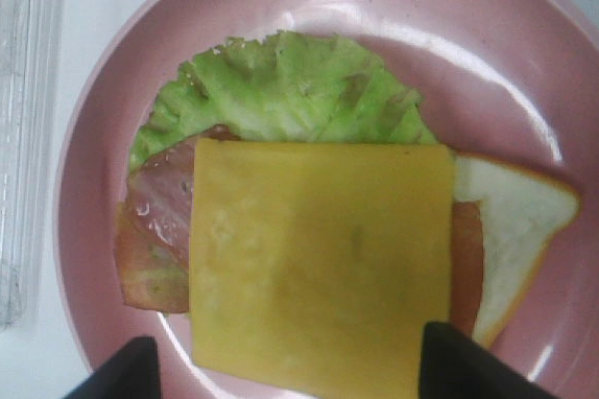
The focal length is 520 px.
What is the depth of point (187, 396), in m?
0.222
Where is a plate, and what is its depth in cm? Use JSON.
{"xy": [514, 83], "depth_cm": 16.2}
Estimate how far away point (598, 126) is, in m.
0.148
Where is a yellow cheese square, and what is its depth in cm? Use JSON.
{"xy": [319, 261], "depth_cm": 15.9}
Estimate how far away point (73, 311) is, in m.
0.210
